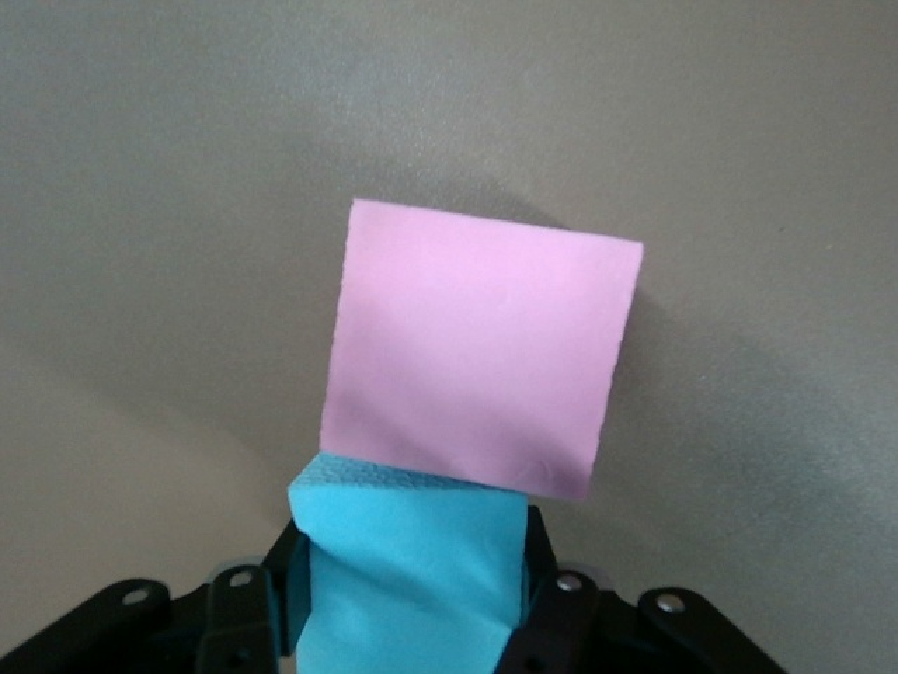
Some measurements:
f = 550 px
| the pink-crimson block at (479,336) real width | 0.06 m |
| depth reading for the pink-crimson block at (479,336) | 0.12 m |
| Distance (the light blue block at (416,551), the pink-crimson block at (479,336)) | 0.06 m |
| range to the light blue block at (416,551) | 0.13 m |
